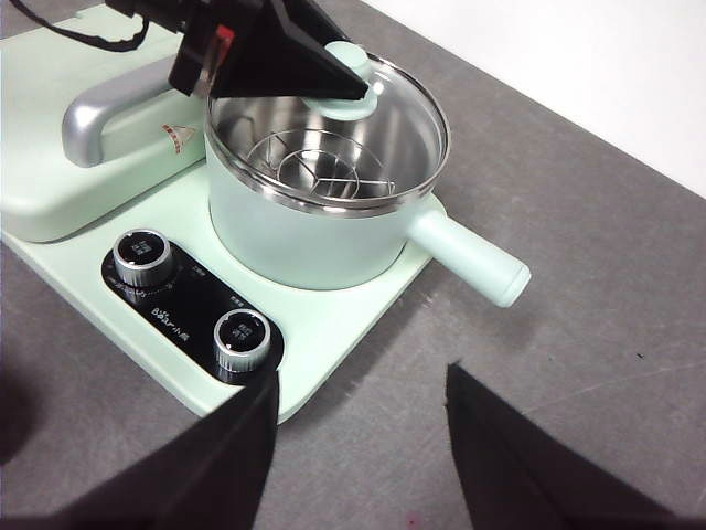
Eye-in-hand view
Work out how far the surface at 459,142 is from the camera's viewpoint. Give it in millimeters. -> 574 mm
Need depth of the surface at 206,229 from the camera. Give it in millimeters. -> 355 mm
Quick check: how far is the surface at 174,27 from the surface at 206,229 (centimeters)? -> 13.8 cm
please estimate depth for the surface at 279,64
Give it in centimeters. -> 26.7 cm
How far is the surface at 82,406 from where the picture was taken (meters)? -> 0.321 m
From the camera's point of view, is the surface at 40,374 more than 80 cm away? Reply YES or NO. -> NO
